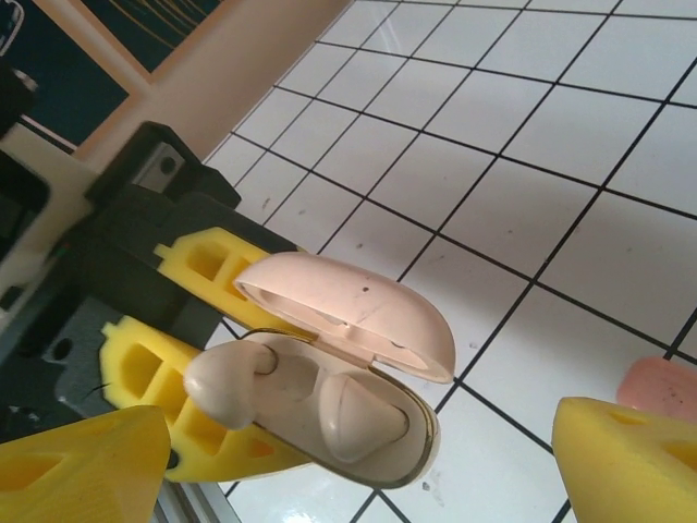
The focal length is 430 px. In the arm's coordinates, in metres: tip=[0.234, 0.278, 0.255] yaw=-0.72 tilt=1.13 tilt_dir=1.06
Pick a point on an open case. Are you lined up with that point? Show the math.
Open case: at (376, 441)
Spot straight below the gripper: (357, 424)
Gap right in the image ≈ 0.007 m
Gap up in the image ≈ -0.005 m
Image right, in the arm's axes = (cos(yaw), sin(yaw)) = (cos(-0.72), sin(-0.72)) = (0.752, -0.659)
Image up, in the arm's axes = (-sin(yaw), cos(yaw)) = (0.659, 0.752)
Move = gap right × image right + gap up × image up = 0.007 × (0.752, -0.659) + (-0.005) × (0.659, 0.752) = (0.002, -0.008) m
Target = tip + move = (0.234, 0.278) + (0.002, -0.008) = (0.236, 0.270) m
Distance to move = √(0.002² + (-0.008)²) = 0.008 m
Lined up (within 0.02 m)? 0.008 < 0.02, so yes
